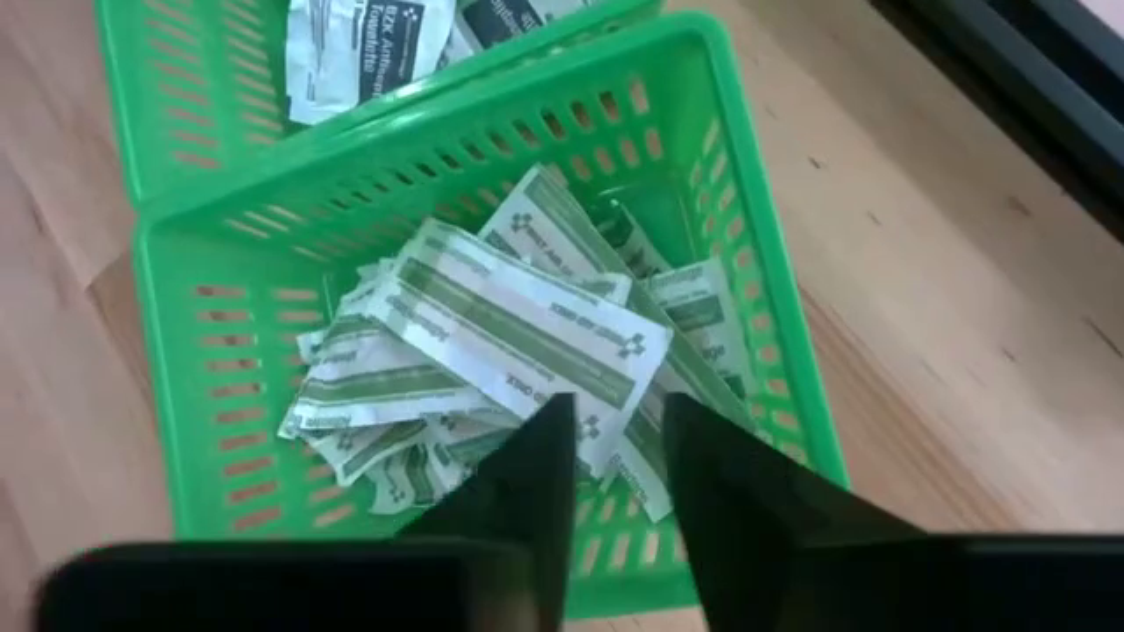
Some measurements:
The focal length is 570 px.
Quick one: depth of the green-and-white strip packet at (533, 339)? (in millimeters) Format: JSON
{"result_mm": 130}
Could you tell me the width of the green-and-white strip packet at (533, 339)? (in millimeters) Format: JSON
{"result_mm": 31}
What is the distance between the camera and the green bin at (622, 111)? (in millimeters) Format: JSON
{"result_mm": 137}
